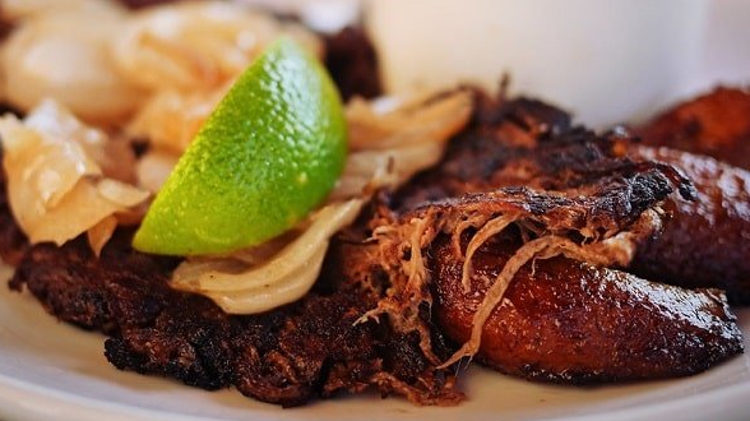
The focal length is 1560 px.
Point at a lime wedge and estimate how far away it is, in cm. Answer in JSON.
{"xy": [254, 161], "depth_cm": 32.3}
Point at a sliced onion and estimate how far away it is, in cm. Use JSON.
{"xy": [272, 271], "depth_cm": 31.8}
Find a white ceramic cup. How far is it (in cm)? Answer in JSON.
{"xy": [541, 10], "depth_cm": 38.6}
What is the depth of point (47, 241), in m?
0.334
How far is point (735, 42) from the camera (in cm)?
47.9
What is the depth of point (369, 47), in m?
0.432
